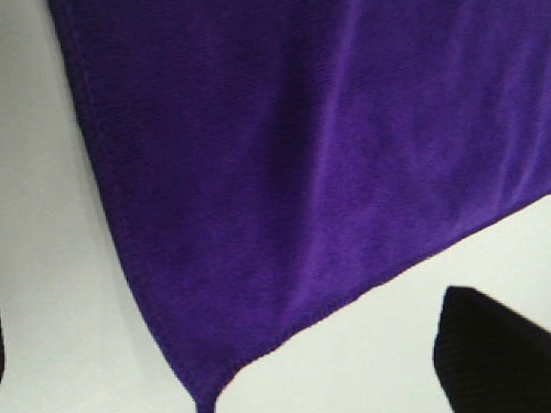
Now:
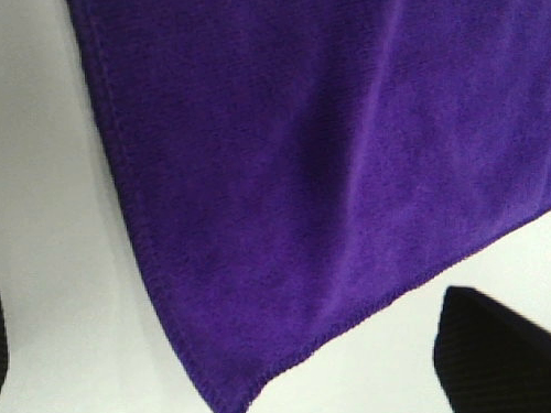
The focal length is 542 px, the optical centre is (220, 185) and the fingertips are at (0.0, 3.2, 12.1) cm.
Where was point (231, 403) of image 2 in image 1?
[205, 385]
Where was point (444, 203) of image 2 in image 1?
[404, 205]
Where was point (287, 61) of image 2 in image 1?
[250, 72]
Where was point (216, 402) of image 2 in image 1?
[190, 383]
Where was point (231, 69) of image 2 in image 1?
[201, 79]
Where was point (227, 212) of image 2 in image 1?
[200, 207]
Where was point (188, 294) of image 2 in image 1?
[165, 282]
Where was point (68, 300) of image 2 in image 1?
[54, 283]
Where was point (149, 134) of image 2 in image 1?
[127, 135]
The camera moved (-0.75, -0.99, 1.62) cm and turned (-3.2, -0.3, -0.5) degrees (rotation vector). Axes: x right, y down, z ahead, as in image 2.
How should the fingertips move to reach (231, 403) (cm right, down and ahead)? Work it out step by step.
Same point in image 1: (205, 385)
Lens distortion: small
Without the rotation = (205, 385) rotated by (3.2, 0.3, 0.5) degrees = (207, 351)
Shift in y = 351 - 403 = -52 px
Pixels from centre = 351 - 185 = 166 px
Depth = (focal length * move down - pixels from centre * move ahead) / shift = (542 * (-0.99) - 166 * 1.62) / (-52) = (-536.58 - 268.92) / (-52) = -805.5 / (-52) = 15.5 cm
Right of the camera = (x - centre x) * depth / focal length = (231 - 220) * 15.5 / 542 = 0.3 cm
Down from the camera = (y - centre y) * depth / focal length = (403 - 185) * 15.5 / 542 = 6.2 cm
Offset = (right, down, depth) - fingertips = (0.3, 6.2, 15.5) - (0.0, 3.2, 12.1) = (0.3, 3.0, 3.4) cm
Between the fingers? no
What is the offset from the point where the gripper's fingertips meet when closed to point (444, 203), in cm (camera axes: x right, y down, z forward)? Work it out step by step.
Same point in image 1: (404, 205)
Lens distortion: small
Without the rotation = (404, 205) rotated by (3.2, 0.3, 0.5) degrees = (407, 176)
Shift in x = 407 - 444 = -37 px
Pixels from centre = 407 - 220 = 187 px
Depth = (focal length * move right - pixels from centre * move ahead) / shift = (542 * (-0.75) - 187 * 1.62) / (-37) = (-406.5 - 302.94) / (-37) = -709.44 / (-37) = 19.2 cm
Right of the camera = (x - centre x) * depth / focal length = (444 - 220) * 19.2 / 542 = 7.9 cm
Down from the camera = (y - centre y) * depth / focal length = (203 - 185) * 19.2 / 542 = 0.6 cm
Offset = (right, down, depth) - fingertips = (7.9, 0.6, 19.2) - (0.0, 3.2, 12.1) = (7.9, -2.6, 7.1) cm
Between the fingers? no
